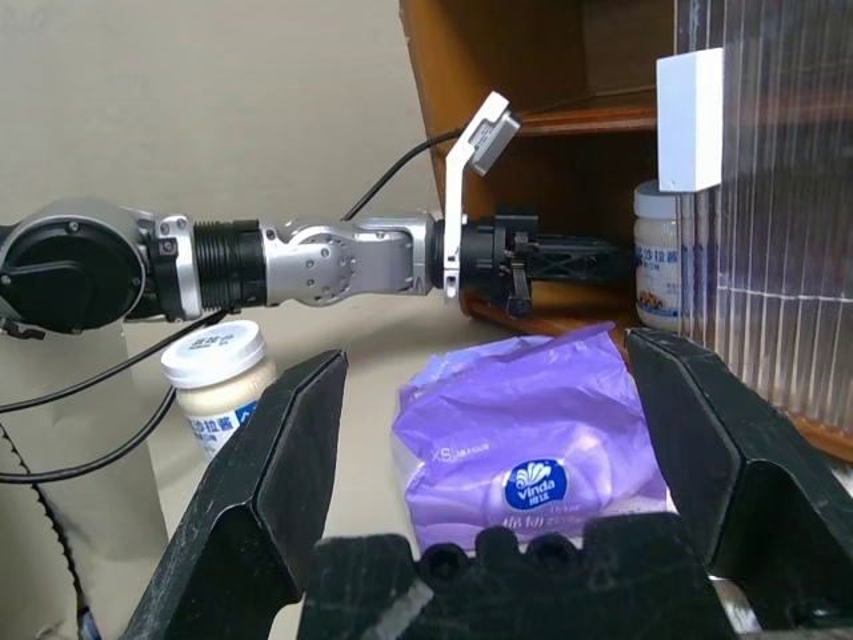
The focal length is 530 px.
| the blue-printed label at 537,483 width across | 1.7cm |
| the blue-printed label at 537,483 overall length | 2.5cm |
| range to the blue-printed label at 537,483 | 20.2cm |
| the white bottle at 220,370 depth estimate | 27.1cm |
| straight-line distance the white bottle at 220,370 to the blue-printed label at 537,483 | 16.9cm |
